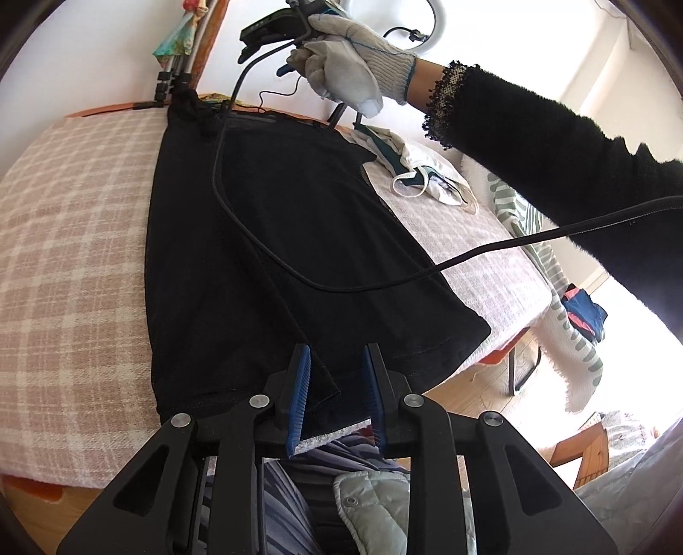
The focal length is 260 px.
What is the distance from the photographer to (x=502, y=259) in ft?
1.590

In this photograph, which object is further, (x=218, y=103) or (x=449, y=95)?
(x=218, y=103)

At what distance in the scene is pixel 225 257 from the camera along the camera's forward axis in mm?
185

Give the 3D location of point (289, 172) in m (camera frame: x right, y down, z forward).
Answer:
(-0.059, -0.136, 0.301)

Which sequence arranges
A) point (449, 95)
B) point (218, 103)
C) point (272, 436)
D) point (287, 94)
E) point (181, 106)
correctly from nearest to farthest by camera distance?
point (272, 436) → point (449, 95) → point (181, 106) → point (218, 103) → point (287, 94)

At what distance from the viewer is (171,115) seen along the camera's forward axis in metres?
0.301

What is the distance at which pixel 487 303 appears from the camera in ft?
1.075

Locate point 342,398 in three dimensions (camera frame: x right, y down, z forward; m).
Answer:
(0.003, 0.074, 0.158)

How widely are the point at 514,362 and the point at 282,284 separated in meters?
0.931

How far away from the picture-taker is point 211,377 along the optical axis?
0.128m

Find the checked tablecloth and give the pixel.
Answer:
[73,239]

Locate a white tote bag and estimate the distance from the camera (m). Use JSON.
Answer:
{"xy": [427, 171], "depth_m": 0.464}

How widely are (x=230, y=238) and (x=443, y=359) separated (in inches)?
8.22

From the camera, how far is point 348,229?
0.274 metres

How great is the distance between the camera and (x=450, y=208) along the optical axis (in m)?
0.513

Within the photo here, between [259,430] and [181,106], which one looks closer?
[259,430]

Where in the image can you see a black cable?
(256,239)

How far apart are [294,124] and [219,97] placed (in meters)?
0.188

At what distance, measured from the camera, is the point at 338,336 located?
0.188 m

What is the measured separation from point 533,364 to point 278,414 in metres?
1.416

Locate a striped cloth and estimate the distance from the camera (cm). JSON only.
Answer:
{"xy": [555, 278], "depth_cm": 92.6}

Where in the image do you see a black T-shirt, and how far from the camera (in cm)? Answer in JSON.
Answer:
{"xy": [299, 222], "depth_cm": 24.8}
